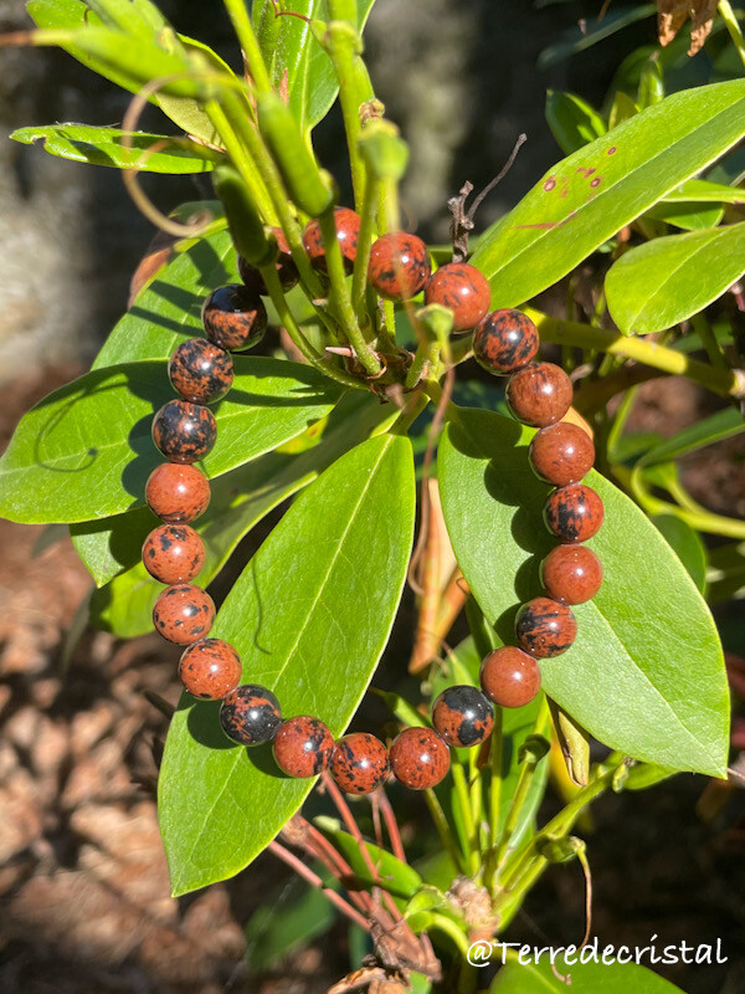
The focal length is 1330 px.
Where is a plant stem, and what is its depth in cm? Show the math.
Position in the image: (343, 293)
Opposite edges: (322, 214), (371, 375)
Size in pixels = √((371 − 322)² + (375 − 214)²) = 168 px
Physical size ≈ 1.9 cm
Distance from the camera = focal length × physical size ÷ size in pixels = 1330 × 1.9 ÷ 168 = 15.0 cm
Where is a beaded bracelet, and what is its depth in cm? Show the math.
Position in the image: (193, 496)
Opposite edges: (356, 218), (361, 789)
Size in pixels = √((361 − 356)² + (789 − 218)²) = 571 px
Physical size ≈ 7.2 cm
Distance from the camera = focal length × physical size ÷ size in pixels = 1330 × 7.2 ÷ 571 = 16.8 cm
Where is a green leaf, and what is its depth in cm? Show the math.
Position in the image: (293, 655)
Opposite edges: (178, 893), (397, 439)
Size in pixels = √((397 − 178)² + (893 − 439)²) = 504 px
Physical size ≈ 6.6 cm
Distance from the camera = focal length × physical size ÷ size in pixels = 1330 × 6.6 ÷ 504 = 17.4 cm
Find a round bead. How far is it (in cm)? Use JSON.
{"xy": [234, 317], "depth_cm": 16.6}
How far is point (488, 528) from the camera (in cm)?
17.1
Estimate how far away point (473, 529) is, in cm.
17.1
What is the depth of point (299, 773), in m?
0.165
